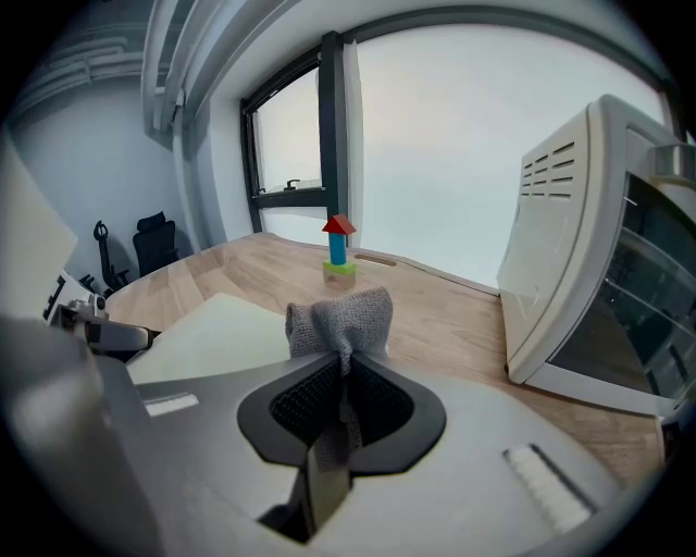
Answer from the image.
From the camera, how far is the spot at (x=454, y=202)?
21.3 inches.
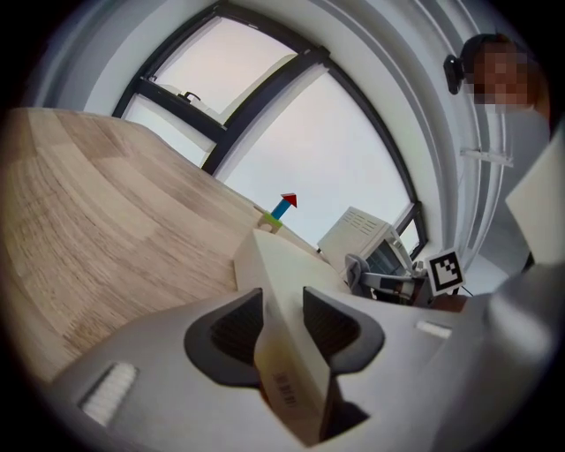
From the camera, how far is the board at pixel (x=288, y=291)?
5.0 inches.
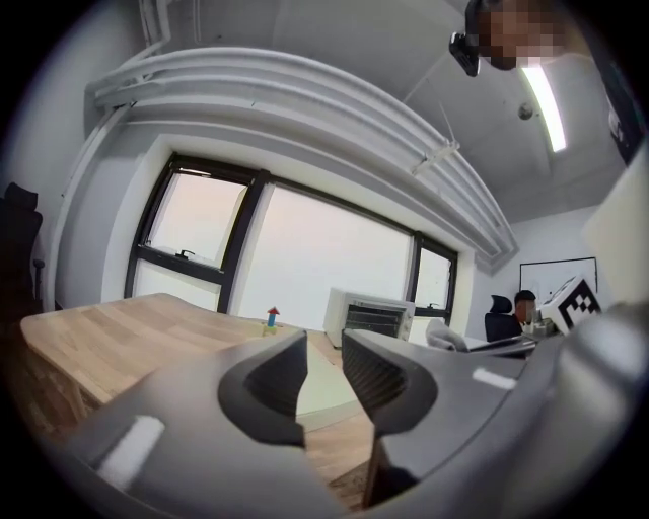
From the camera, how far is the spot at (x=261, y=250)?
44.4 inches.
